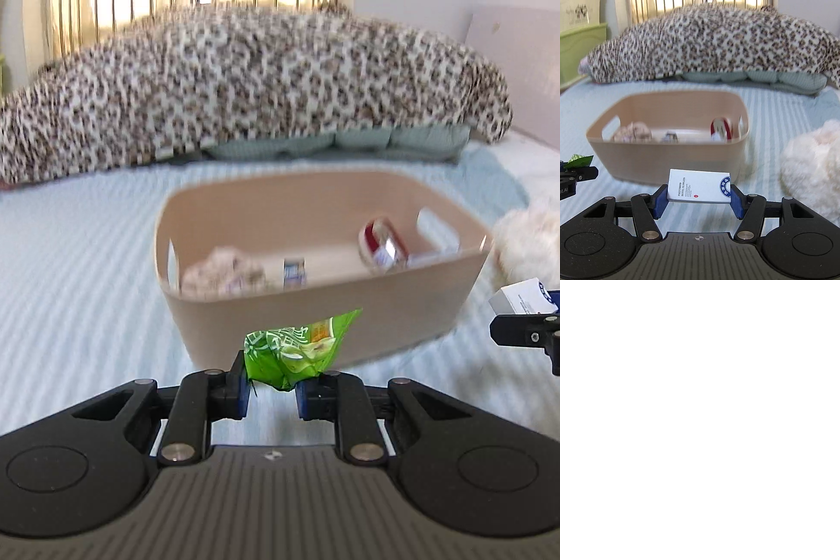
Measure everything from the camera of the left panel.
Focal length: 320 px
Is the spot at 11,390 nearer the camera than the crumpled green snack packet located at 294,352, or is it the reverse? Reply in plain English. Looking at the spot at 11,390 and the crumpled green snack packet located at 294,352, what sits nearer the lens is the crumpled green snack packet located at 294,352.
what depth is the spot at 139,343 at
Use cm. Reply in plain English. The distance between the camera and the spot at 139,343 comes out to 29.8cm.
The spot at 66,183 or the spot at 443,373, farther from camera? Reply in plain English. In this photo, of the spot at 66,183 and the spot at 443,373, the more distant one is the spot at 66,183.
